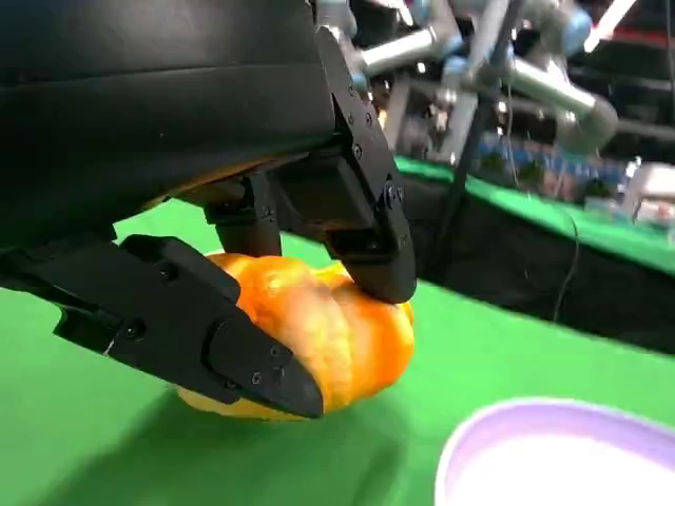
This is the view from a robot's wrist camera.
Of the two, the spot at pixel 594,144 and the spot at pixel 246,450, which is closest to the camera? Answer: spot at pixel 246,450
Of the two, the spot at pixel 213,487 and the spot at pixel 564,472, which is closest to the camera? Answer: spot at pixel 213,487
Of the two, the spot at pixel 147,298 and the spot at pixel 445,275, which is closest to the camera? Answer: spot at pixel 147,298
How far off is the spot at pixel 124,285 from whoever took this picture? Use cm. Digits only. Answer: 8.0
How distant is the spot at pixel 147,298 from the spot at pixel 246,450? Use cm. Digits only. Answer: 10.5
